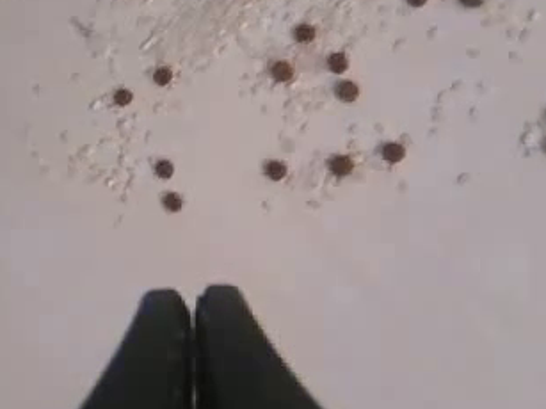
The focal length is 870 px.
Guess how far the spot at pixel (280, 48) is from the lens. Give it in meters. I'd say 0.337 meters.
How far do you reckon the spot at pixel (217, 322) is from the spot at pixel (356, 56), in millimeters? ~234 millimeters
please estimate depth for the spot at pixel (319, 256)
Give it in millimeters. Estimated at 325 millimeters.
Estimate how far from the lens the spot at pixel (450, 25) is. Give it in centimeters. Roughly 31.9 centimeters from the viewpoint.
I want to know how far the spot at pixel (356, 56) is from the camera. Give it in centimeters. Roughly 32.8 centimeters.
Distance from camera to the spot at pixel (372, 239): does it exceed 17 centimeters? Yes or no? yes
